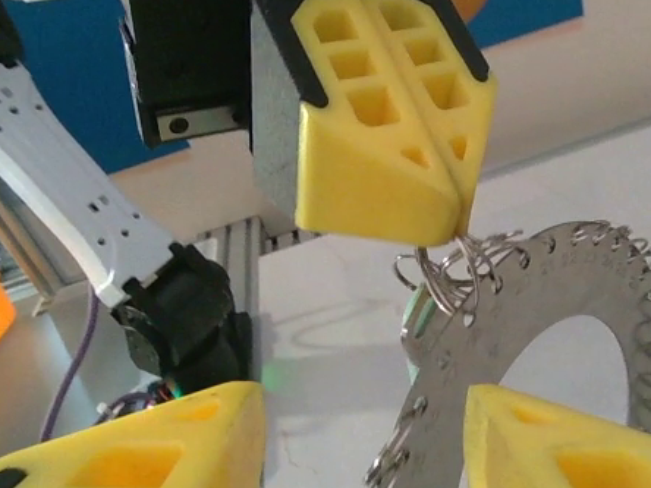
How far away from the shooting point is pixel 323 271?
0.66m

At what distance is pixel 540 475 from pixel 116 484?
0.05m

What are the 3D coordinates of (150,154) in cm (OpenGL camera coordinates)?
(-22.0, 11.3, -73.1)

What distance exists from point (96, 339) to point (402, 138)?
2.105ft

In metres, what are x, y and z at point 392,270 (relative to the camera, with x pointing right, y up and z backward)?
(0.071, -0.027, -0.615)

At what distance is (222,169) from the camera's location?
2.511 ft

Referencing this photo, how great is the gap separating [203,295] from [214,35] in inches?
13.20

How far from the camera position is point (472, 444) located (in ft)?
0.30

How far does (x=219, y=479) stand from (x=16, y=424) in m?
0.62

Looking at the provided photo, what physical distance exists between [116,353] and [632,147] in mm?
640

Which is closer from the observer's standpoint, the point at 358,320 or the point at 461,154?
the point at 461,154

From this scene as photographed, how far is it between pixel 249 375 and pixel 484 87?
1.495ft

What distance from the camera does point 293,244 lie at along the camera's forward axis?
2.477ft

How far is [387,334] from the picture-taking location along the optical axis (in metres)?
0.54

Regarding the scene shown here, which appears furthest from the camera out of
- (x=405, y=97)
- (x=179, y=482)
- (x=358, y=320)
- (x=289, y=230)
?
(x=289, y=230)

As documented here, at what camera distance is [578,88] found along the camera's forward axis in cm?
76.4

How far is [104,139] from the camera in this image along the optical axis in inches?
27.79

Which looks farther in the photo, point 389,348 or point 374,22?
point 389,348

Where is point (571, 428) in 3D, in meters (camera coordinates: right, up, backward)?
(0.032, -0.024, -0.075)

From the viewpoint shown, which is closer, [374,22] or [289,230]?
[374,22]

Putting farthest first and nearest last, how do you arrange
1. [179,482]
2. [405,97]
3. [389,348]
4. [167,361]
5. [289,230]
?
[289,230]
[389,348]
[167,361]
[405,97]
[179,482]

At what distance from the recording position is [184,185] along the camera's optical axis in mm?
772

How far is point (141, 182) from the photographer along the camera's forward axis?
29.97 inches
